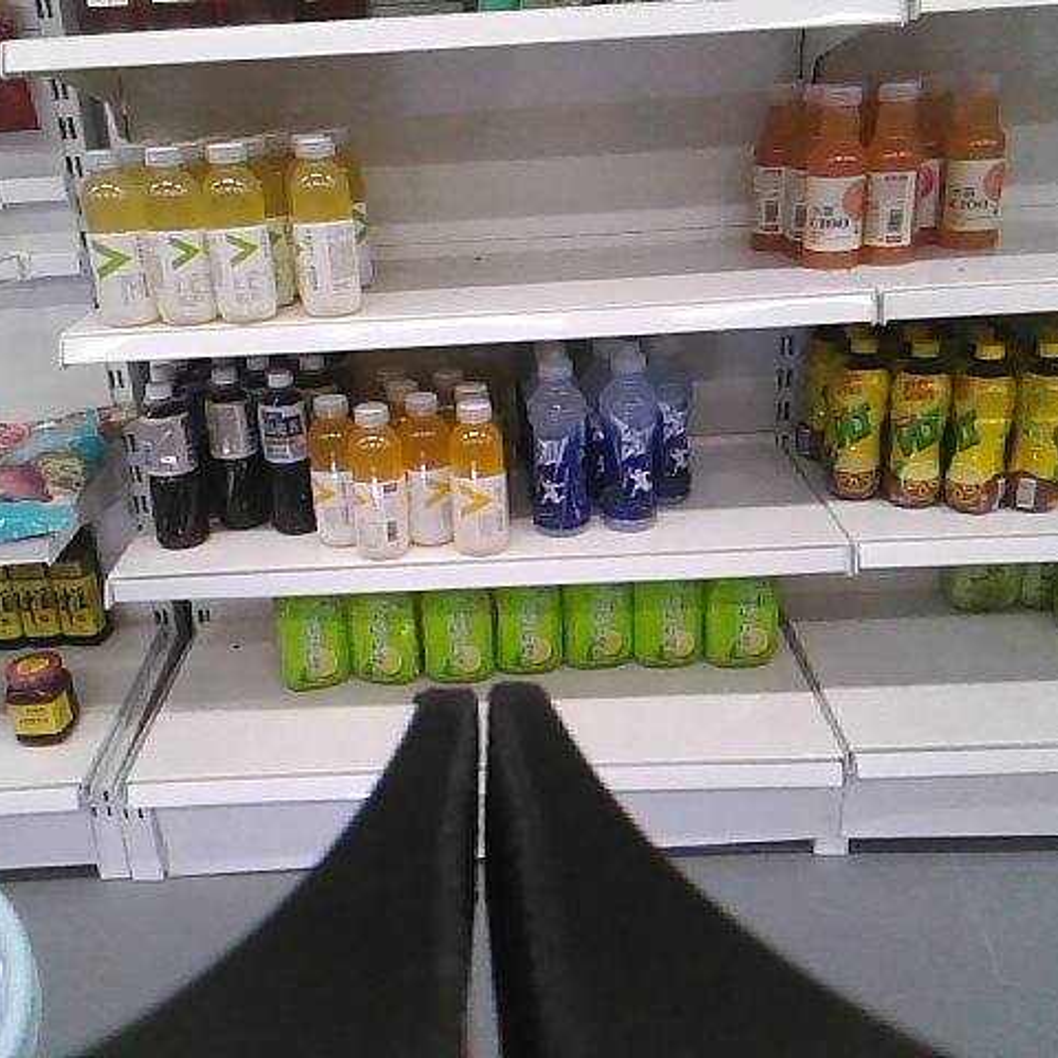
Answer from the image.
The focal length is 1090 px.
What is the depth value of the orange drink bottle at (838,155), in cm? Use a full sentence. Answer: The depth of the orange drink bottle at (838,155) is 123 cm.
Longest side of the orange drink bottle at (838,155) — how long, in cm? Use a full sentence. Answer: The span of the orange drink bottle at (838,155) along its longest direction is 20 cm.
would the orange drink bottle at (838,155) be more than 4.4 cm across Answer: Yes
